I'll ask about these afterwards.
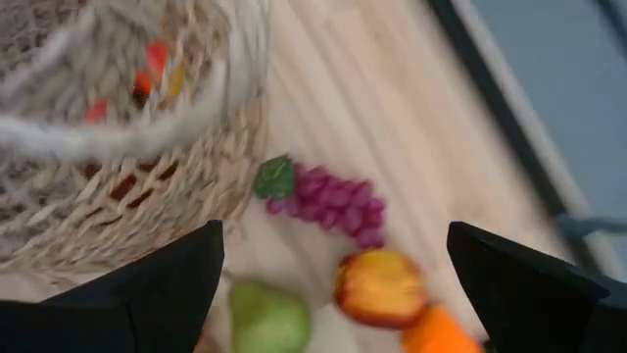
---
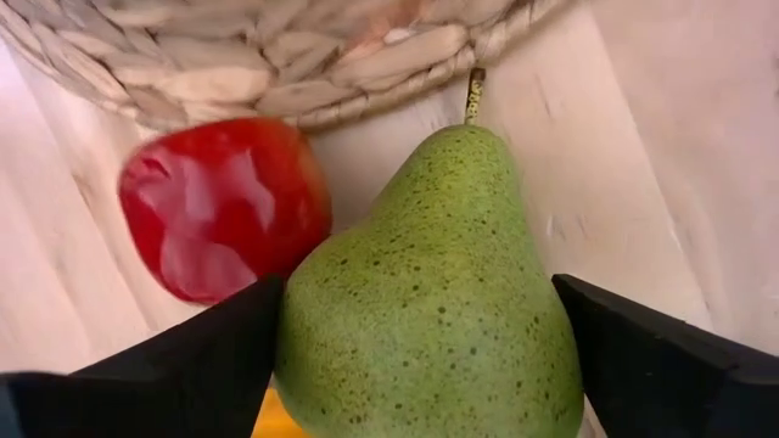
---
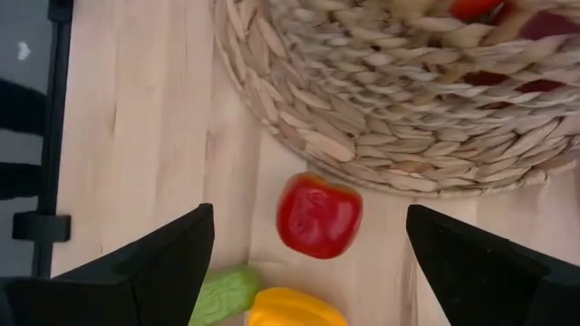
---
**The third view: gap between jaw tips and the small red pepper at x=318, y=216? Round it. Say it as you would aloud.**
four inches

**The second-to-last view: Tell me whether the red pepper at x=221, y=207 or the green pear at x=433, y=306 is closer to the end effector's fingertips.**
the green pear

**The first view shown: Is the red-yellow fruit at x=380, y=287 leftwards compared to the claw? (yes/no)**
no

